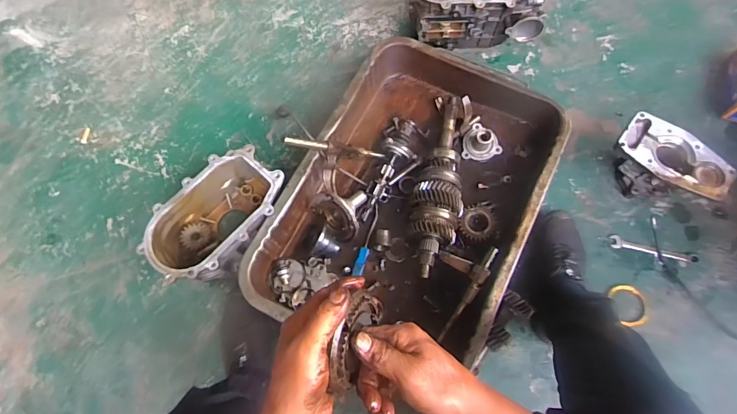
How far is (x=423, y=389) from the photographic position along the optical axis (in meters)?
0.335

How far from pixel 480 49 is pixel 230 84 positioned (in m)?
0.612

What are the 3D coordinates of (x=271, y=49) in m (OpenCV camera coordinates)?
(-0.238, -0.387, 1.028)

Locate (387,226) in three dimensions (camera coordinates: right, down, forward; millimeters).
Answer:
(41, 41, 886)

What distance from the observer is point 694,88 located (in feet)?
3.078

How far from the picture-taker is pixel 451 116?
91.6 cm

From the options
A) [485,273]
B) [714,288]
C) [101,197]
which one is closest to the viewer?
[485,273]

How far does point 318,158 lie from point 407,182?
0.191m

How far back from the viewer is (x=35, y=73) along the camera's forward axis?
1016 mm

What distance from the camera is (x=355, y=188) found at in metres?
0.921

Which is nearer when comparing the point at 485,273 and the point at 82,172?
the point at 485,273

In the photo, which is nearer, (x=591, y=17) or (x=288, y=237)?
(x=288, y=237)

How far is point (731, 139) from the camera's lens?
950 mm

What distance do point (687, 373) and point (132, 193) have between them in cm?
115.0

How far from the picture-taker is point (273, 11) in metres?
1.081

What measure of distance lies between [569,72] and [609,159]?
241 mm

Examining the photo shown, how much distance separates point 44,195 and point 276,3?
70.9 centimetres

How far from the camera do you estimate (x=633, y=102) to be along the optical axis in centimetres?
96.6

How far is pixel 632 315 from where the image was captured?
30.99 inches

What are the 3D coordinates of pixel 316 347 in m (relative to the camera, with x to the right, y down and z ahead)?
(-0.041, 0.109, 0.324)

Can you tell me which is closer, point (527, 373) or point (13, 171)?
point (527, 373)

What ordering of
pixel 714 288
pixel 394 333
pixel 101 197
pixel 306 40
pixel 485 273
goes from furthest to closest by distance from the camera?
pixel 306 40
pixel 101 197
pixel 714 288
pixel 485 273
pixel 394 333

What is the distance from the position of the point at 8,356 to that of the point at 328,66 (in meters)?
0.882
